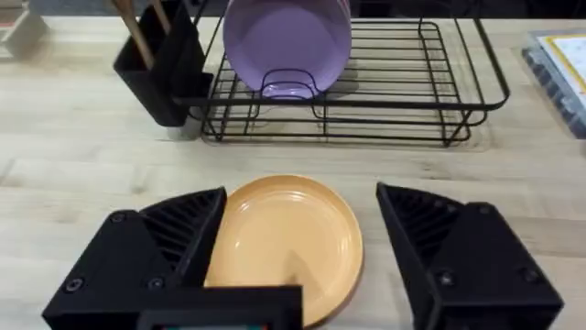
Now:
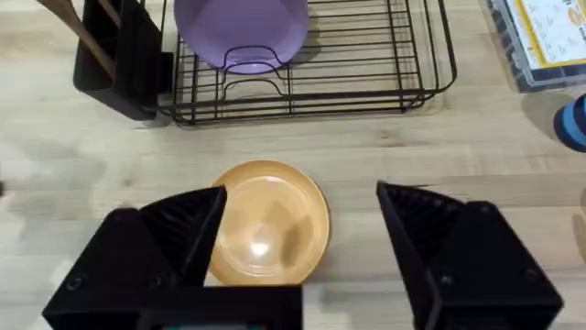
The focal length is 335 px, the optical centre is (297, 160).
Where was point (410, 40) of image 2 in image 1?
[450, 82]
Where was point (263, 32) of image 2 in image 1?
[305, 57]
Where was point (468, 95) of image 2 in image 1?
[517, 136]
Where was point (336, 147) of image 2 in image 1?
[372, 174]
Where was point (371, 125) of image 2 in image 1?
[411, 156]
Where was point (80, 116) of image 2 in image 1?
[108, 125]
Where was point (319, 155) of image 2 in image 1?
[353, 180]
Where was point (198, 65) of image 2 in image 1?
[235, 88]
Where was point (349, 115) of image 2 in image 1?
[387, 144]
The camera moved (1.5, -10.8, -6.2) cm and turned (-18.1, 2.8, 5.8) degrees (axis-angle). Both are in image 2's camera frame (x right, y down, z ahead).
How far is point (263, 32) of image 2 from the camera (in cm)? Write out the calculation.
Same point in image 1: (305, 57)
Lens distortion: small
With the camera's turn undone = (305, 57) rotated by (18.1, -2.8, -5.8) degrees = (270, -76)
Shift in y = -76 - 32 = -108 px
Pixels from centre = -76 - 160 = -236 px
Depth = (focal length · move down - pixels from centre · move ahead) / shift = (335 · (-10.8) - (-236) · (-6.2)) / (-108) = (-3618 - 1463.2) / (-108) = -5081.2 / (-108) = 47.0 cm
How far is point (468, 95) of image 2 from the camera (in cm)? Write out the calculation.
Same point in image 1: (517, 136)
Lens distortion: small
With the camera's turn undone = (517, 136) rotated by (18.1, -2.8, -5.8) degrees = (503, 3)
Shift in y = 3 - 95 = -92 px
Pixels from centre = 3 - 160 = -157 px
Depth = (focal length · move down - pixels from centre · move ahead) / shift = (335 · (-10.8) - (-157) · (-6.2)) / (-92) = (-3618 - 973.4) / (-92) = -4591.4 / (-92) = 49.9 cm
